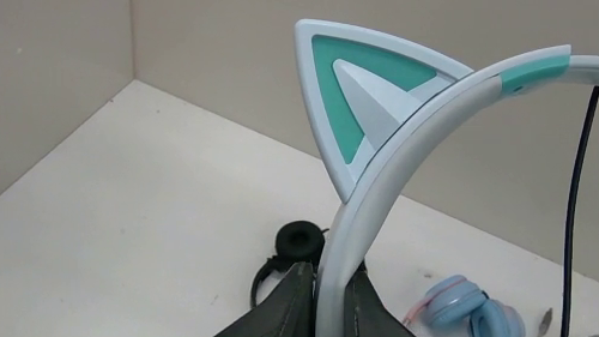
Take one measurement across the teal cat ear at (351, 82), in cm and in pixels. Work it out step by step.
Physical size: about 4.0 cm
Endpoints: (296, 28), (399, 128)
Apparent size = sqrt((399 - 296)^2 + (128 - 28)^2) = 144 px
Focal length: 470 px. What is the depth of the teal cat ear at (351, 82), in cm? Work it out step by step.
Depth = focal length * physical size / apparent size = 470 * 4.0 / 144 = 13.1 cm
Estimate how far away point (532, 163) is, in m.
0.706
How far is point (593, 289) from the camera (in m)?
0.825
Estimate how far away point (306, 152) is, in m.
0.809
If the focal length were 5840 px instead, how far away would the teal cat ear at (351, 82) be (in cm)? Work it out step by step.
Depth = focal length * physical size / apparent size = 5840 * 4.0 / 144 = 162.2 cm
